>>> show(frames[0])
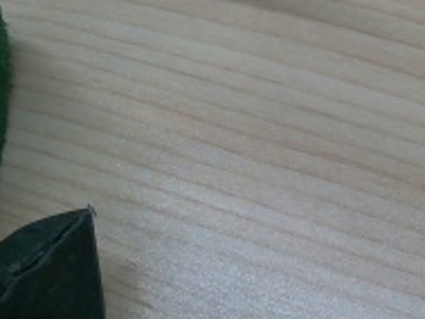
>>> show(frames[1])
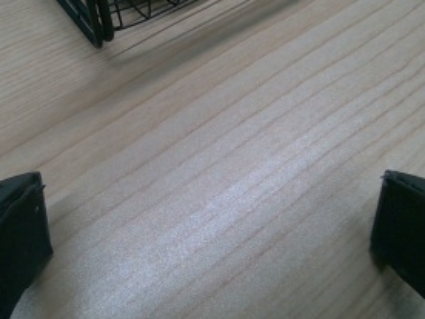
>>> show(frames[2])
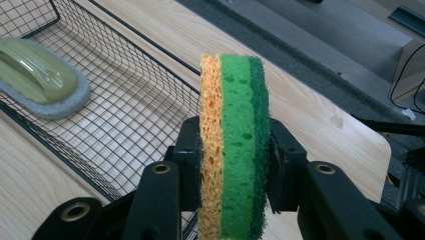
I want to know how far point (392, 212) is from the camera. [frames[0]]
10.0 cm
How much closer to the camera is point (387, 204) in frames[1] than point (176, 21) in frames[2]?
31.0 cm
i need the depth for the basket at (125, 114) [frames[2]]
30.8 cm
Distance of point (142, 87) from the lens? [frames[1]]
11.8 cm
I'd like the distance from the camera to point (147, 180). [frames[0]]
11.4 cm
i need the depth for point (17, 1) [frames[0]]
15.0 cm
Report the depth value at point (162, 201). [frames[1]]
9.9 cm
